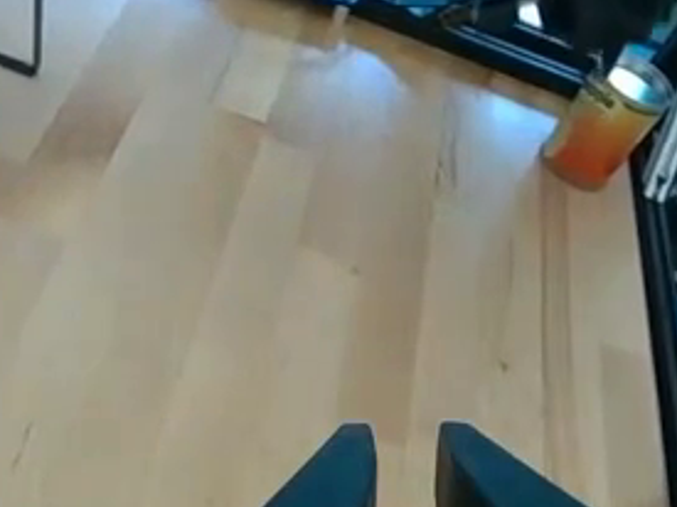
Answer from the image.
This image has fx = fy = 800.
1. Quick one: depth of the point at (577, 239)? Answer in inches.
26.3 in
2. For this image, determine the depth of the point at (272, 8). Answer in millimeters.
739 mm
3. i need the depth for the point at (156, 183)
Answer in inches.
21.9 in
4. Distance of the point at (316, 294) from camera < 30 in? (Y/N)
Y
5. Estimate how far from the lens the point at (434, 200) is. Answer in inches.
25.2 in
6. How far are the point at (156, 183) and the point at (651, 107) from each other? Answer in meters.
0.392 m
